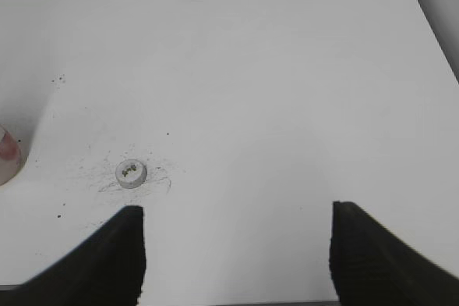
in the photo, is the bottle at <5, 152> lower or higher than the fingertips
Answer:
In the photo, the bottle at <5, 152> appears higher than the fingertips.
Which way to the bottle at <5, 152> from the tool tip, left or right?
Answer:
It's left for the bottle at <5, 152>.
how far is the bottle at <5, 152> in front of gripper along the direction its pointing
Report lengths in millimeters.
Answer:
Approx. 252 mm.
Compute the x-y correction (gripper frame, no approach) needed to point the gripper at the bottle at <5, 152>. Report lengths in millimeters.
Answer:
Go 225 mm left and 83 mm down.
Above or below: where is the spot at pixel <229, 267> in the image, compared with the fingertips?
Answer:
The spot at pixel <229, 267> appears below the fingertips in the image.
